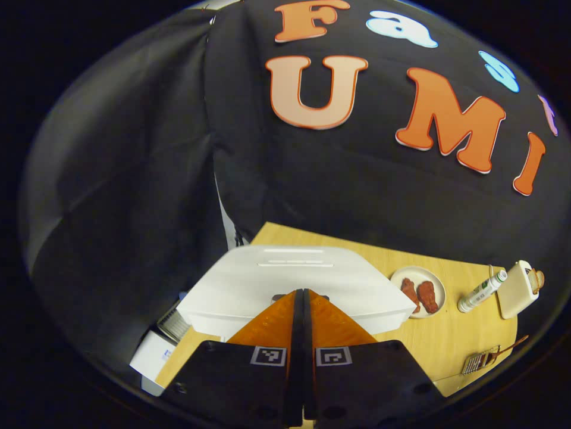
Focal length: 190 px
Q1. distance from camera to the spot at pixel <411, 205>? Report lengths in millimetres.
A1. Around 533 mm

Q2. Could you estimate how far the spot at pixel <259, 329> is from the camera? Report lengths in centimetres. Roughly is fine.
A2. Around 9 cm

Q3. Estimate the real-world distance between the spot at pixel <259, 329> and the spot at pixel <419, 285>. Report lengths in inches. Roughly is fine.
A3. Around 22 in

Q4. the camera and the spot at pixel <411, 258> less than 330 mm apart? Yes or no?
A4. No

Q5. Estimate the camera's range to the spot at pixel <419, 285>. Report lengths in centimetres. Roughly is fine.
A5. Around 42 cm

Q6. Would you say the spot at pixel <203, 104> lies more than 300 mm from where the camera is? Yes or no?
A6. Yes

